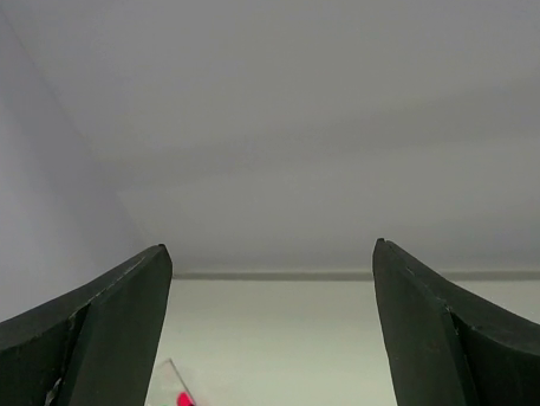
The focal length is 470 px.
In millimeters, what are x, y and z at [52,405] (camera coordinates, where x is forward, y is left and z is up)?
(79, 36, -34)

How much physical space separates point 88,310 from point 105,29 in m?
0.778

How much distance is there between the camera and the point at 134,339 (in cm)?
11.7

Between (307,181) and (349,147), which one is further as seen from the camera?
(307,181)

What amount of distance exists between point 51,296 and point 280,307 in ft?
1.392

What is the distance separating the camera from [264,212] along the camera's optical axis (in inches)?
33.75

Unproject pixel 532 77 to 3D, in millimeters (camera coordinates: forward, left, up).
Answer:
(551, -320, 153)

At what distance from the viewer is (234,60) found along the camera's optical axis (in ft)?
2.318

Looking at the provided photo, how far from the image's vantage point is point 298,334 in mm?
755

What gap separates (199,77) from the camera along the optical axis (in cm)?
75.0

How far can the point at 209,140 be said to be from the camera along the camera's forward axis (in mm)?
815

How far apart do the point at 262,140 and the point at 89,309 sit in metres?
0.686

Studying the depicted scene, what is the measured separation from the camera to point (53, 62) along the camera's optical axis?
0.858 meters

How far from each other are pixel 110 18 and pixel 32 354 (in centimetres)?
78.4

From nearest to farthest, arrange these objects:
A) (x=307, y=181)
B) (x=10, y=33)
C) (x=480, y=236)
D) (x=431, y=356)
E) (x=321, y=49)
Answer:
(x=431, y=356) → (x=321, y=49) → (x=480, y=236) → (x=307, y=181) → (x=10, y=33)

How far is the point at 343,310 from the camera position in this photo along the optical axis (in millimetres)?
766

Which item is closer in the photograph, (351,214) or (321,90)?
(321,90)

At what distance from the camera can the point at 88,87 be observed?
0.858m

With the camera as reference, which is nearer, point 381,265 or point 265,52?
point 381,265

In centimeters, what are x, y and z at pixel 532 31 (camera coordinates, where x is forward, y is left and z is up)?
(52.4, -30.5, 19.9)

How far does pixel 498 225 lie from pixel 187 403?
524 mm

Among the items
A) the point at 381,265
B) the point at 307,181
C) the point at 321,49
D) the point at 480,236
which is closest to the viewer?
the point at 381,265

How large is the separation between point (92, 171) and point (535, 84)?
805mm
